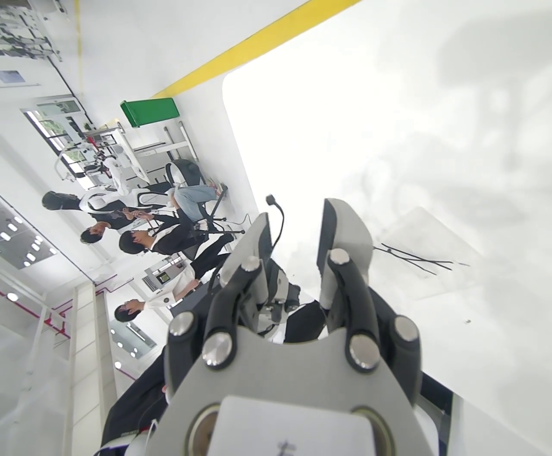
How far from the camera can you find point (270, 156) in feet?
1.307

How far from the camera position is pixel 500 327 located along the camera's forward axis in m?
0.239

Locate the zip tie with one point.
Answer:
(409, 258)

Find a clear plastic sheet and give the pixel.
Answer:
(431, 233)

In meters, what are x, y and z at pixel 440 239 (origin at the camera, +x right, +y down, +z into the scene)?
(0.186, 0.032, 0.241)

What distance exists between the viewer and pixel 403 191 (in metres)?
0.244

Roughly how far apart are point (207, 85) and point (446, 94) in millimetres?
1891

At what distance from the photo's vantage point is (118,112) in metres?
3.727

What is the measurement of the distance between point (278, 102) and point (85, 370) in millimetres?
6409

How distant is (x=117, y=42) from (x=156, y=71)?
1.056 meters

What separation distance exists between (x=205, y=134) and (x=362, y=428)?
2355 mm

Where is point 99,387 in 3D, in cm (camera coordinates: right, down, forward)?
(-373.0, 335.9, 368.9)

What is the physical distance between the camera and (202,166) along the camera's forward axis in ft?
8.366

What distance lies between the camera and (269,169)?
420 mm

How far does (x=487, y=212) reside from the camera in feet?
0.644

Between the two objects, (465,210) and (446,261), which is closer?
(465,210)

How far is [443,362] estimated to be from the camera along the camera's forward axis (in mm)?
330

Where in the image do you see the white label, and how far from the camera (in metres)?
(297, 425), 0.044 metres

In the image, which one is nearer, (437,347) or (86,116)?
(437,347)
